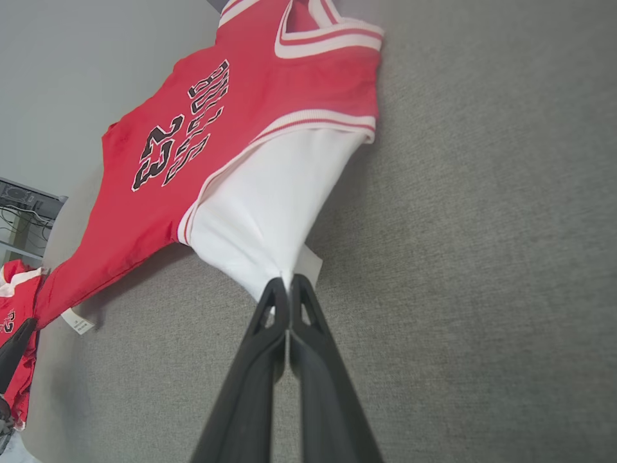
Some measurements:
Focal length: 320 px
Operator: Could you estimate how far the spot at pixel (177, 301) is from the camera, in cm? Just the number.
Robot: 24.0
Operator: between the sleeve @ (265, 219) and the spot at pixel (403, 123) which is further from camera
Robot: spot at pixel (403, 123)
Operator: For this image, determine the depth of the spot at pixel (214, 192). Report lengths in cm. Just the number.
Robot: 17.1
Operator: In terms of depth, which comes first from the camera: the spot at pixel (288, 199) or the spot at pixel (323, 259)?
Robot: spot at pixel (288, 199)
Operator: the spot at pixel (40, 99) further from lens than the spot at pixel (413, 210)
Robot: Yes
Operator: Estimate how far the sleeve @ (265, 219) lies from the spot at pixel (288, 199) in the physical scene. Report lengths in cm. Just the number.
Robot: 1.4
Operator: What's the spatial distance between the spot at pixel (214, 192) and the spot at pixel (403, 123), in cm? Just the number.
Robot: 10.8
